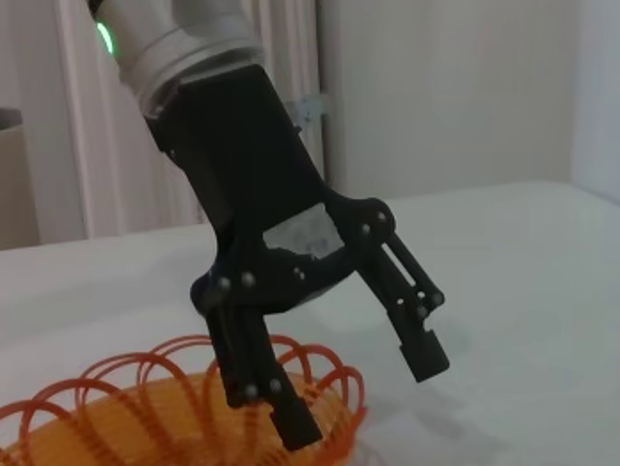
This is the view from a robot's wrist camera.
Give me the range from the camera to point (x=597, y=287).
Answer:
About 24.5 inches
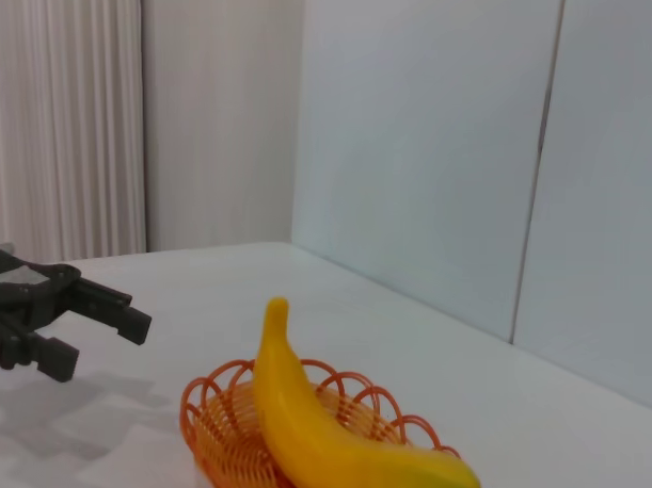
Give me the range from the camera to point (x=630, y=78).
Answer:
About 19.4 inches
